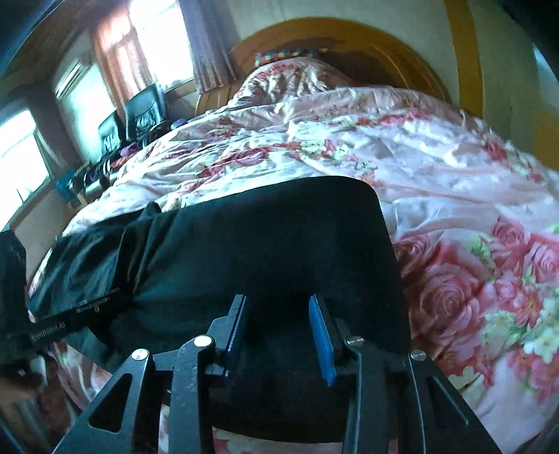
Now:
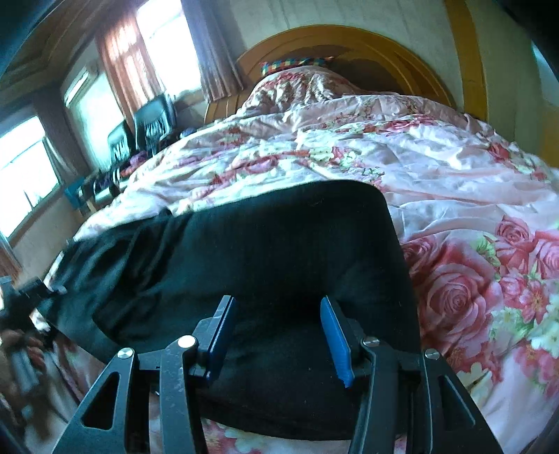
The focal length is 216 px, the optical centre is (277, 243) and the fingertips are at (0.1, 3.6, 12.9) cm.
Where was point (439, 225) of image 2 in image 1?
[433, 224]
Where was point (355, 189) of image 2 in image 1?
[347, 186]
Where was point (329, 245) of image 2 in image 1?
[318, 245]
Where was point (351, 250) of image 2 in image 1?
[341, 247]
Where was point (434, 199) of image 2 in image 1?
[428, 196]
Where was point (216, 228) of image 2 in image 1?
[202, 226]
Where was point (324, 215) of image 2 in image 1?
[313, 213]
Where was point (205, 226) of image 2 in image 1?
[191, 223]
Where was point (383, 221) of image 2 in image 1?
[375, 219]
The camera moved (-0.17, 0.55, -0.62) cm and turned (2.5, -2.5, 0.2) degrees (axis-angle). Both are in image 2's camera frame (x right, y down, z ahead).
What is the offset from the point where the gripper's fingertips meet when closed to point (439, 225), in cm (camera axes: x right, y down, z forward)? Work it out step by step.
Match in image 1: (433, 224)
Lens distortion: too large to triangulate
Depth by eye ≈ 17.4 cm
Right of the camera ≈ 16.6 cm
Down from the camera ≈ -1.9 cm
Offset = (right, down, depth) − fingertips = (16.6, -1.9, 17.4) − (0.1, 3.6, 12.9) = (16.5, -5.5, 4.5) cm
Between the fingers? no
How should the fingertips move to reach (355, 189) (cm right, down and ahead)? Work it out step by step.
Match in image 1: (347, 186)
Lens distortion: small
Without the rotation = (347, 186) rotated by (-2.5, 2.5, -0.2) degrees = (357, 195)
Disparity in y = 195 − 189 = 6 px, too small to triangulate
Depth by eye ≈ 16.0 cm
Right of the camera ≈ 6.2 cm
Down from the camera ≈ -4.3 cm
Offset = (right, down, depth) − fingertips = (6.2, -4.3, 16.0) − (0.1, 3.6, 12.9) = (6.1, -7.9, 3.1) cm
Between the fingers? no
